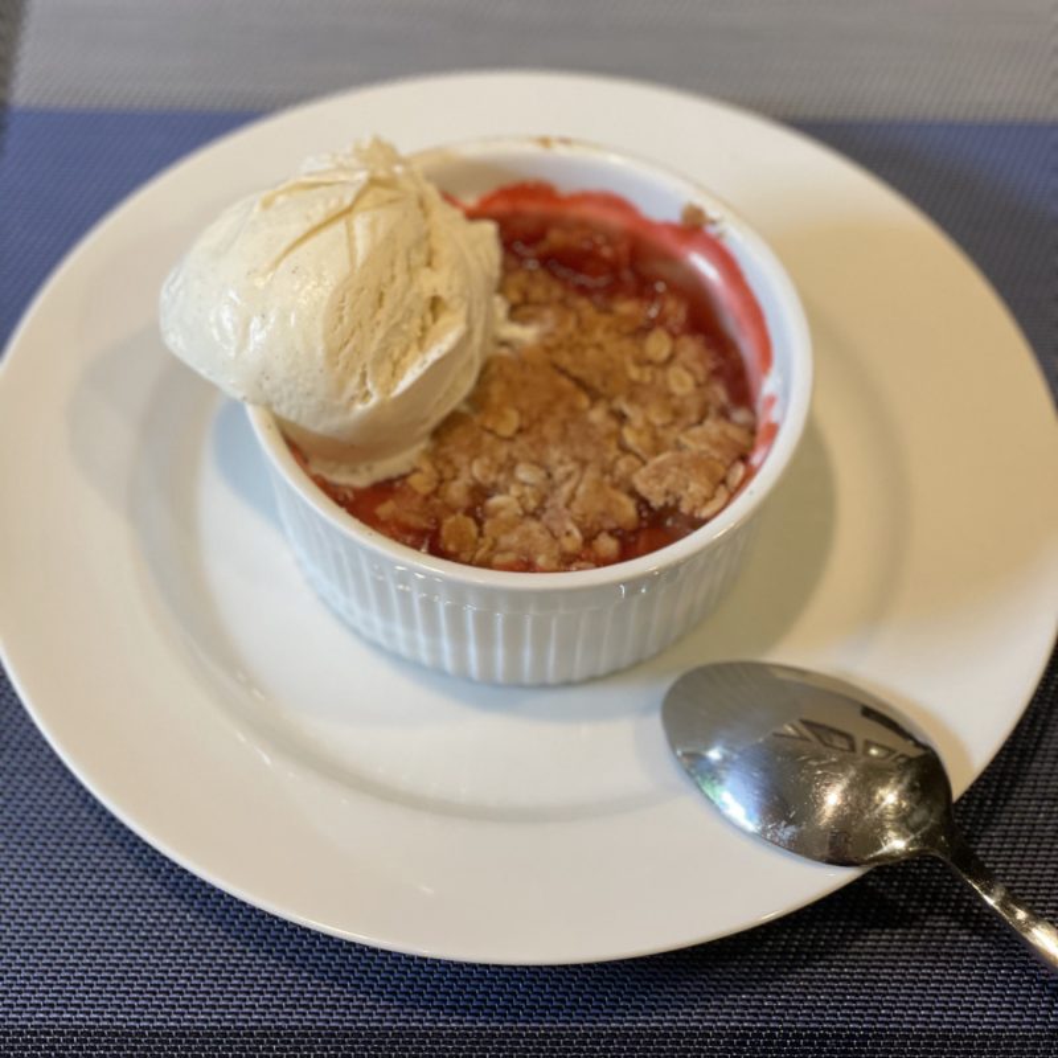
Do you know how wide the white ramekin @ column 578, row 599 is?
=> roughly 9.9 cm
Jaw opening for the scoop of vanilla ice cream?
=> roughly 6.0 cm
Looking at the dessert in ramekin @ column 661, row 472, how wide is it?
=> roughly 10.2 cm
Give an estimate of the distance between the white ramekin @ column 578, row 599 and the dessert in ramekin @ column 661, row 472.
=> roughly 3.6 cm
